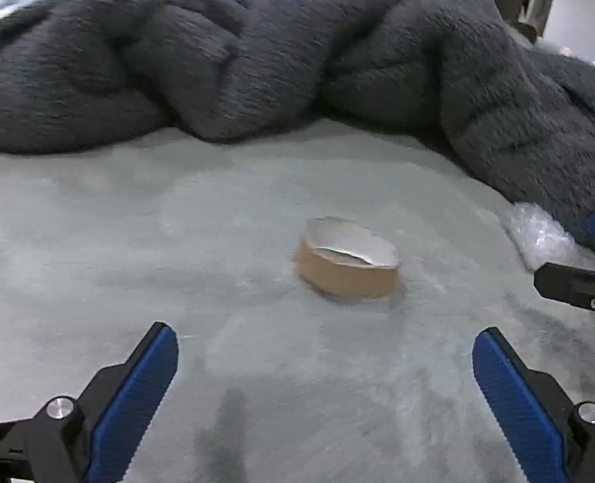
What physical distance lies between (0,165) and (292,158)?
0.790ft

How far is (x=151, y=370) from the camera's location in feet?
0.316

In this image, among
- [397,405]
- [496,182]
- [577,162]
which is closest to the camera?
[397,405]

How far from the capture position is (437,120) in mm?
316

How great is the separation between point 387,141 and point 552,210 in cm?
15.5

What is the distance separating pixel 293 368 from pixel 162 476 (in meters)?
0.072

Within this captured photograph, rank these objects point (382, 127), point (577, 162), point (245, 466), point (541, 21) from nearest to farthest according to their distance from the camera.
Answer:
point (245, 466)
point (577, 162)
point (382, 127)
point (541, 21)

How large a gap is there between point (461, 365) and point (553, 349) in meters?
0.063

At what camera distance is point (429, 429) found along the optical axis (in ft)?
0.467

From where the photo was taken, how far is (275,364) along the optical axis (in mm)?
161

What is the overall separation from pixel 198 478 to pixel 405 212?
20.2cm

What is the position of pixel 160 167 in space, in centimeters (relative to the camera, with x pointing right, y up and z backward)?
(-9.7, 5.1, -26.0)

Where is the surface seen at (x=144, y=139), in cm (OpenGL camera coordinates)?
(-12.2, 8.0, -28.6)

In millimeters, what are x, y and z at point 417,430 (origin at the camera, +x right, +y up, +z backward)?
(48, -78, -142)

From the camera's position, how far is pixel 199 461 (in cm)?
12.5

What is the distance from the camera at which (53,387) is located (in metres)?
0.137

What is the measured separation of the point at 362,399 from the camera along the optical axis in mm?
152

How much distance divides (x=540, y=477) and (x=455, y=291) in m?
0.150

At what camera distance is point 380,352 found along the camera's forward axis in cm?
17.0

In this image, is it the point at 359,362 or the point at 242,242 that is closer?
the point at 359,362

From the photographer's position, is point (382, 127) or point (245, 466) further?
point (382, 127)

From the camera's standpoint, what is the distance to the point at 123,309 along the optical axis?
17.1cm

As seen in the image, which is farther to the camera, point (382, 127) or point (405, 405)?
point (382, 127)
